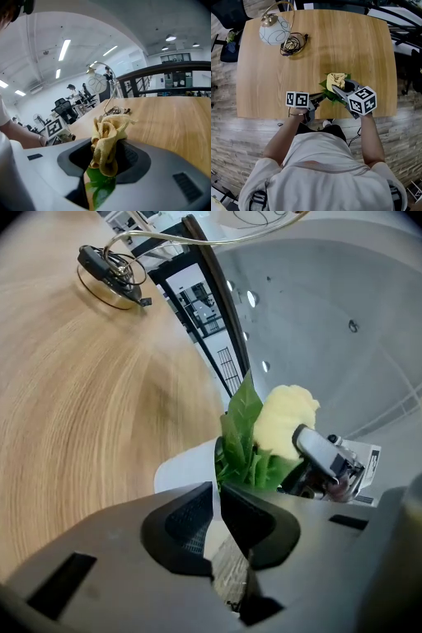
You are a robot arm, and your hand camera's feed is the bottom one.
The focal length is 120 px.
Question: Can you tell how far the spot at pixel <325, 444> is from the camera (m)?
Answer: 0.097 m

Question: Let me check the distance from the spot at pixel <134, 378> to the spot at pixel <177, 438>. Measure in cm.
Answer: 13.0 cm

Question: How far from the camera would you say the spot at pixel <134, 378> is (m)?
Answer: 0.169 m

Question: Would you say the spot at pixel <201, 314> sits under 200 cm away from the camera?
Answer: Nope

